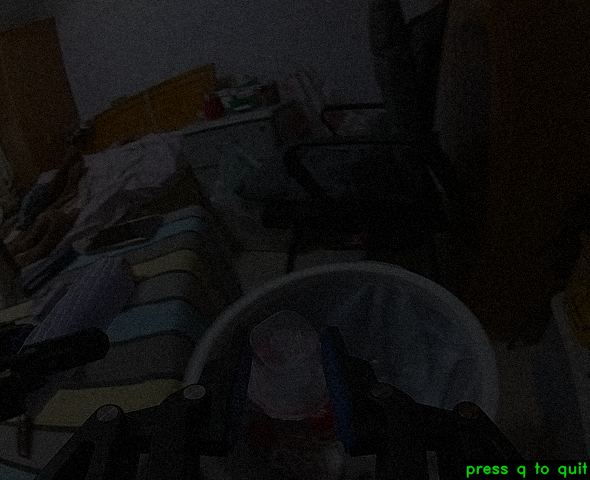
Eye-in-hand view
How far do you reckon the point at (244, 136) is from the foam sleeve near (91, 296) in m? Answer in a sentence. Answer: The straight-line distance between the point at (244, 136) and the foam sleeve near (91, 296) is 0.896 m.
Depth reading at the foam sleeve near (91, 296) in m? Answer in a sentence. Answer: The distance from the camera to the foam sleeve near (91, 296) comes out to 0.133 m.
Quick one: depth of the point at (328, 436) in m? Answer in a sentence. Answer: The point at (328, 436) has a depth from the camera of 0.249 m.
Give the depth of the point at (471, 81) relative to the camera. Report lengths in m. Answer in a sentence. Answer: The camera is separated from the point at (471, 81) by 0.532 m.
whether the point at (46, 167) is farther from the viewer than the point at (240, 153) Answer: Yes
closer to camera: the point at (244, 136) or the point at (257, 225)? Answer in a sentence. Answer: The nearer to the camera, of the point at (244, 136) and the point at (257, 225), is the point at (244, 136).
